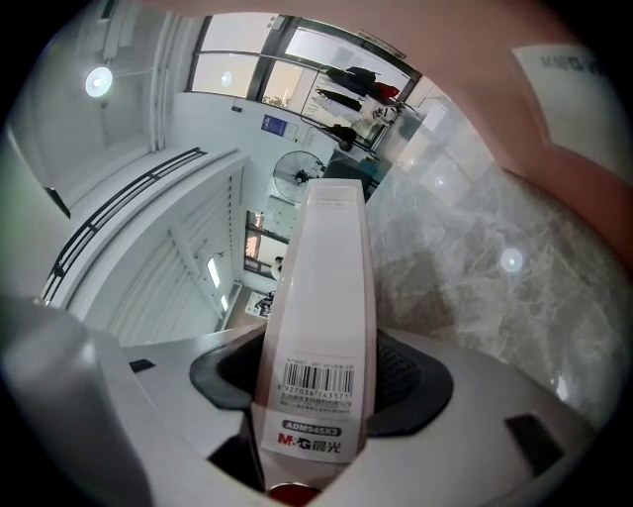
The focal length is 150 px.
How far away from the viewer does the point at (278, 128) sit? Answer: The camera depth at the point at (278, 128) is 7.3 feet.
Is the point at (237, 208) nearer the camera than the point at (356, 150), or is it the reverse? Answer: Of the point at (237, 208) and the point at (356, 150), nearest the camera position is the point at (356, 150).
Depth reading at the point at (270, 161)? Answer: As far as I can tell, the point at (270, 161) is 8.9 feet from the camera.
